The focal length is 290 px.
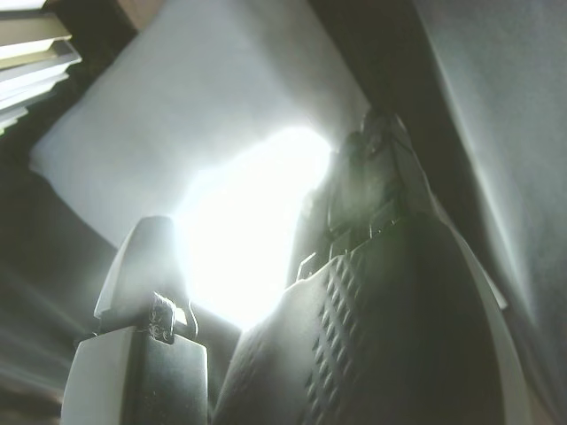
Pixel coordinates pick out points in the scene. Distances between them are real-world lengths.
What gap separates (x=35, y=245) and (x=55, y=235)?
54 millimetres

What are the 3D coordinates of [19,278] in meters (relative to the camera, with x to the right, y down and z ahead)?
(-0.585, 0.108, 0.586)

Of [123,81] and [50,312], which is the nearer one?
[123,81]

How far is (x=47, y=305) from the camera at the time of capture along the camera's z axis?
634 millimetres

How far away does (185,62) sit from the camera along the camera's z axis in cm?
33.9

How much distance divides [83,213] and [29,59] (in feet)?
1.17

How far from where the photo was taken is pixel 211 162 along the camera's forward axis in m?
0.41

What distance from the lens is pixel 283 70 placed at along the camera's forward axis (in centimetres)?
32.0

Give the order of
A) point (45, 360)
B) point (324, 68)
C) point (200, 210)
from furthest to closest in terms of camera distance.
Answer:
point (45, 360), point (200, 210), point (324, 68)

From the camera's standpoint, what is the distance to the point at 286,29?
30.4cm

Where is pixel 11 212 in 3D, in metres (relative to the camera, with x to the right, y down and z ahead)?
(-0.531, -0.024, 0.519)

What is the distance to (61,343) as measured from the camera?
66.6 cm

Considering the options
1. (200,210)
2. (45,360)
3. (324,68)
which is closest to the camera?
(324,68)

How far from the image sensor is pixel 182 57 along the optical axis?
0.34 metres

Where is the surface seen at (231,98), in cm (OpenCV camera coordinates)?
(-8.5, -15.2, 34.8)

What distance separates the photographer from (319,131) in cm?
35.9

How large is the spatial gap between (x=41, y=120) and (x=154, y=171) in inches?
7.71

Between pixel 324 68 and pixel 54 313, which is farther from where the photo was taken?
pixel 54 313

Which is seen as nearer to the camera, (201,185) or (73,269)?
(201,185)

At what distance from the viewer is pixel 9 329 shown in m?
0.58

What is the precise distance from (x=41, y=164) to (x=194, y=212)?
28.2cm

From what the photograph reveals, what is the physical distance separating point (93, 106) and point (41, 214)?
287mm

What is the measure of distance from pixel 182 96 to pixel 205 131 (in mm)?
48
